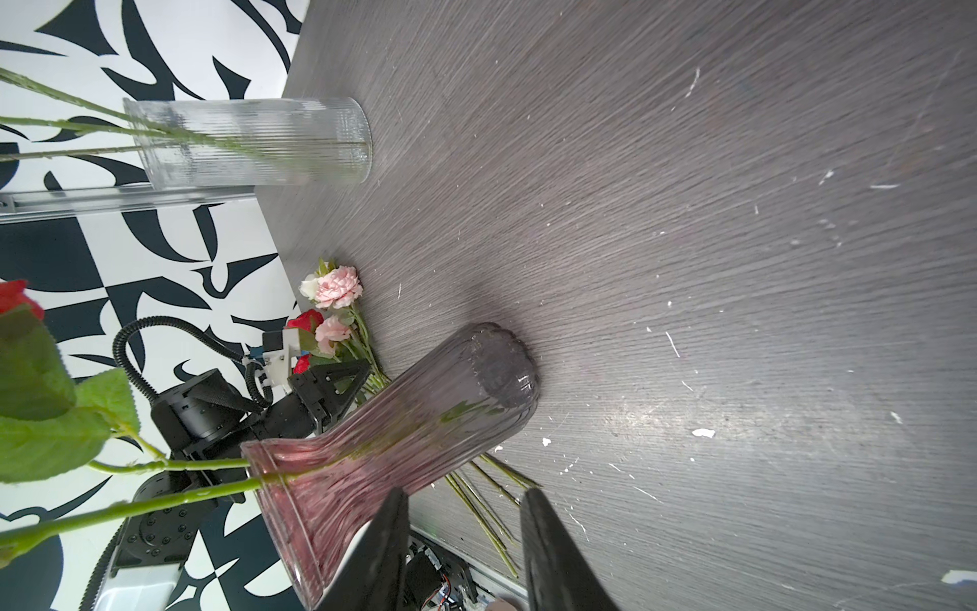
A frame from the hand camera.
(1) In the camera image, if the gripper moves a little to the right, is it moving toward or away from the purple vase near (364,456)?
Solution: away from
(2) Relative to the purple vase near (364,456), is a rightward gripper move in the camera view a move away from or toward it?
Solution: away from
